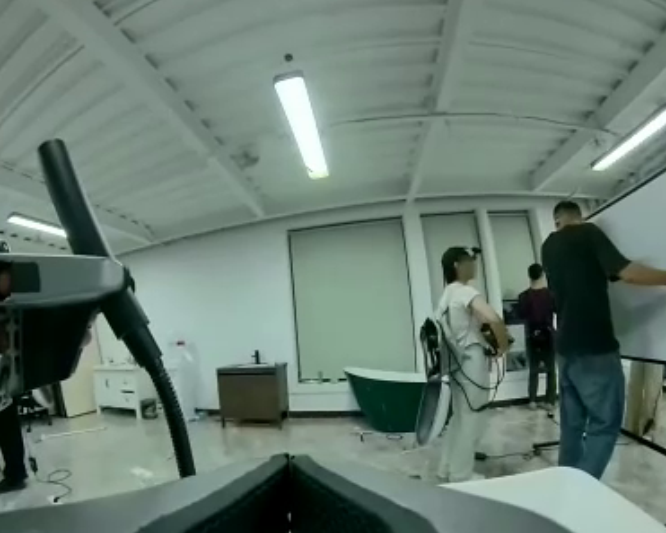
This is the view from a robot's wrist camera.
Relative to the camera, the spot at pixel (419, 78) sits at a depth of 9.4 ft.
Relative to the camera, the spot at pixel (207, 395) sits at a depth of 14.8 ft.
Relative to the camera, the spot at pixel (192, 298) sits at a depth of 16.4 ft.
